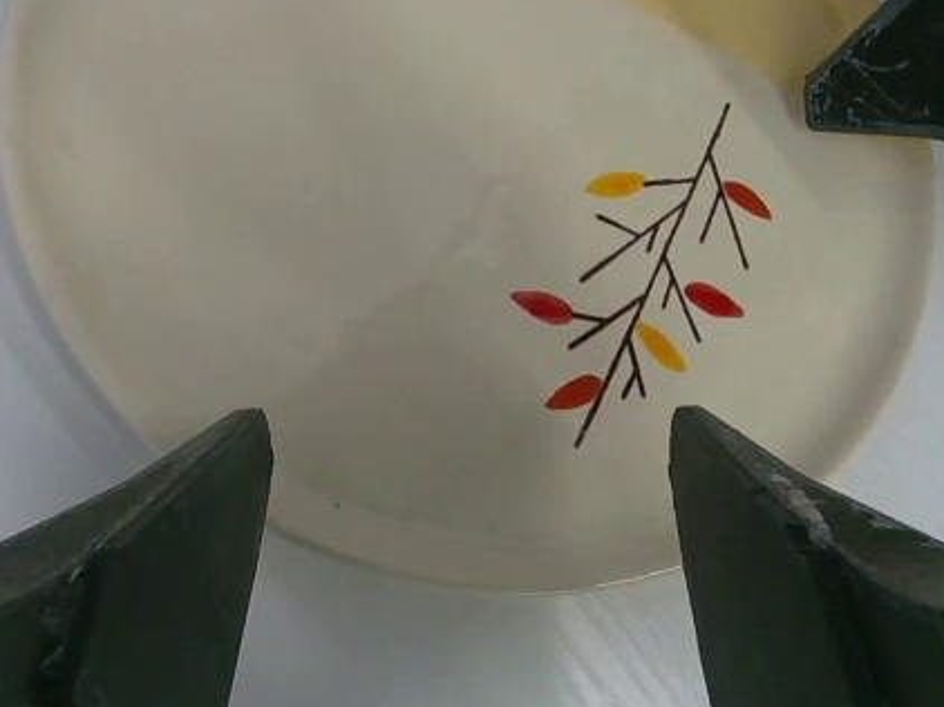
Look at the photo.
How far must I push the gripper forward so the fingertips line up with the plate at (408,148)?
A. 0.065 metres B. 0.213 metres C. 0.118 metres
A.
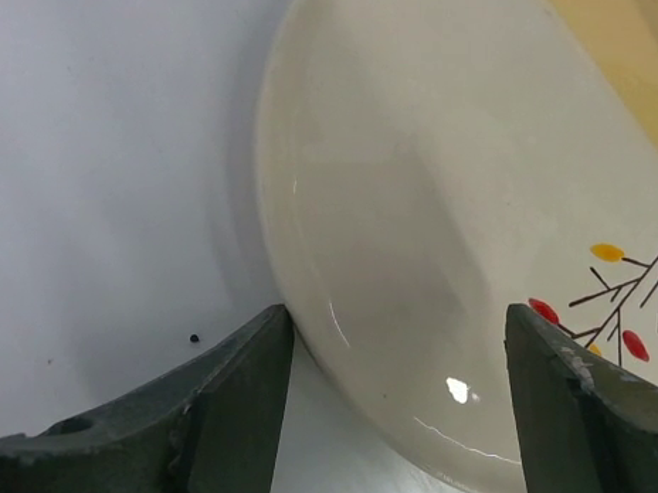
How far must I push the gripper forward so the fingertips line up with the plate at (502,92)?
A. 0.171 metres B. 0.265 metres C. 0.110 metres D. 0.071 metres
D.
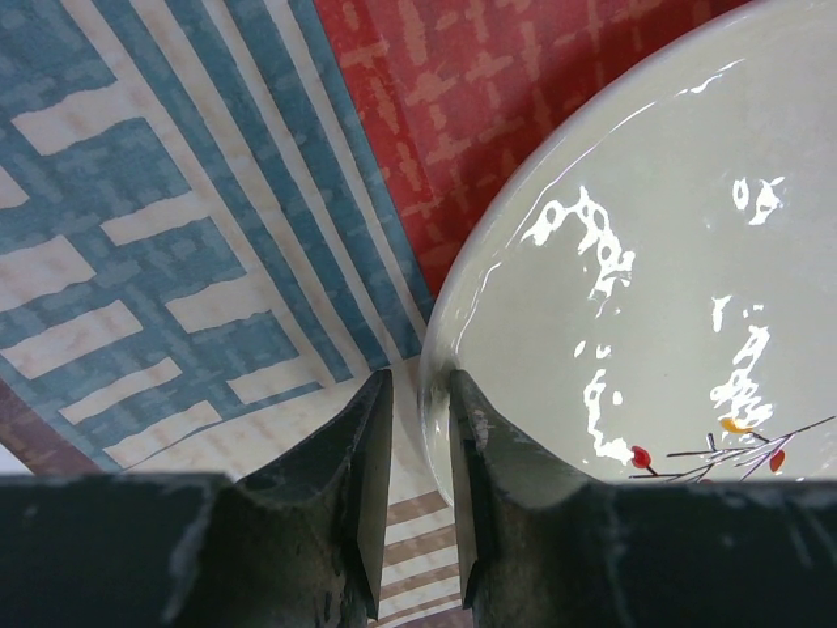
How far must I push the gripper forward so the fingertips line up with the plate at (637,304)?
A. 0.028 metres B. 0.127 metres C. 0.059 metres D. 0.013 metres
D.
